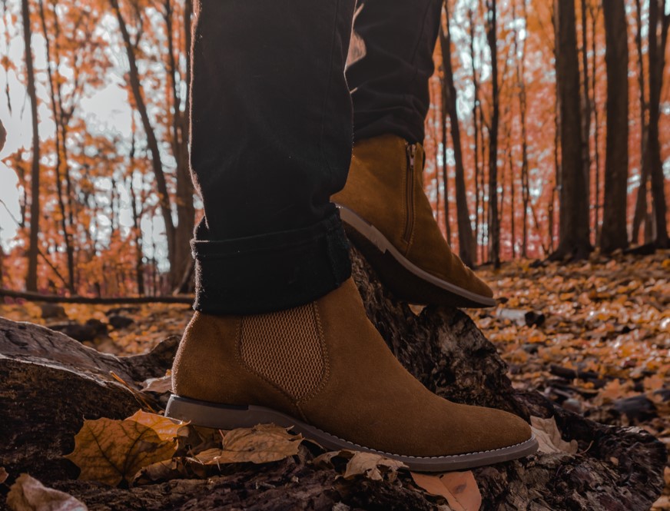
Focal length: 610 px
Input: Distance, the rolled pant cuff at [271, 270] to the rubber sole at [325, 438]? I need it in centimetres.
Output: around 14.0 centimetres
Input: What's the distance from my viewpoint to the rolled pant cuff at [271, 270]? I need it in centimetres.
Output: around 46.6 centimetres
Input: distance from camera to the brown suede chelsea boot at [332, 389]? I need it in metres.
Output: around 0.480 metres
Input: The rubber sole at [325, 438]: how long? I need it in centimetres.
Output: around 29.0 centimetres
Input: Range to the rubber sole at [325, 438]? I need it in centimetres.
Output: around 48.0 centimetres
